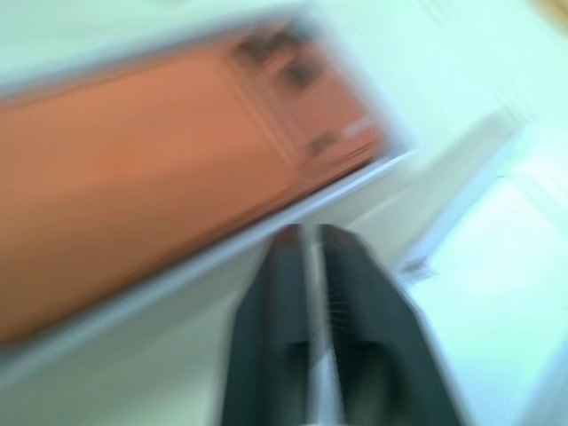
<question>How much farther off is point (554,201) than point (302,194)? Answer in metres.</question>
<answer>0.065 m.</answer>
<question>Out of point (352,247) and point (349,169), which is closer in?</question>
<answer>Point (352,247).</answer>
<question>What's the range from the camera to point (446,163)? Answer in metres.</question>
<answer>0.187 m.</answer>
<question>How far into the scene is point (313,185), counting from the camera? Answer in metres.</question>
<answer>0.136 m.</answer>
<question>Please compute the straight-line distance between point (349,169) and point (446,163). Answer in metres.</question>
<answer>0.076 m.</answer>
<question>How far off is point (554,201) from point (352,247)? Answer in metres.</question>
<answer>0.187 m.</answer>
